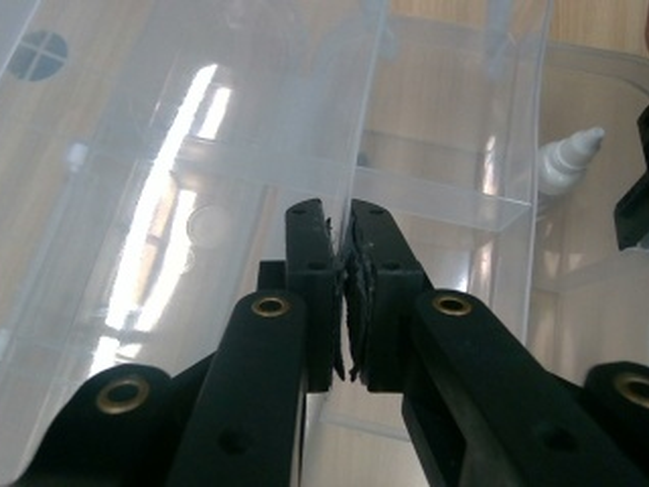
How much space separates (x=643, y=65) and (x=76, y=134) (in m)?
0.438

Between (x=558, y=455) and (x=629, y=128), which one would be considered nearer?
(x=558, y=455)

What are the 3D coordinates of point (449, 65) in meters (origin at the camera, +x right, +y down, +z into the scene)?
(0.097, -0.139, 0.349)

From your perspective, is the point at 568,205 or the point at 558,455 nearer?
the point at 558,455

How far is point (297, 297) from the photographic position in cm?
7.8

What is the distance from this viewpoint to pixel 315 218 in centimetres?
11.1

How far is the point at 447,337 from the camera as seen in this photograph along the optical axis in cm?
6.8

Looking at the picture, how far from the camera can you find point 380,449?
268mm

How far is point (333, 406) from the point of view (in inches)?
10.72

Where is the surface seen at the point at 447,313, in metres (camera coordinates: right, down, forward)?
(0.020, 0.012, 0.074)

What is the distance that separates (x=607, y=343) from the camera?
290mm

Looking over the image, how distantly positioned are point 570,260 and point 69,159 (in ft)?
1.204

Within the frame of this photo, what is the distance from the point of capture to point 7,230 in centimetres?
30.6

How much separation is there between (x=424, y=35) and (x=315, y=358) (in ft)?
1.117

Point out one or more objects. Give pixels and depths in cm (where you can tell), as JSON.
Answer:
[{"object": "small white bottle", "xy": [568, 159], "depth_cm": 25.1}, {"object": "box", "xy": [357, 122]}]

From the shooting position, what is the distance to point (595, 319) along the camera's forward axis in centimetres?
29.4

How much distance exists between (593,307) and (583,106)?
152 mm

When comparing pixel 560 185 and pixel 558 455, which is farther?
pixel 560 185
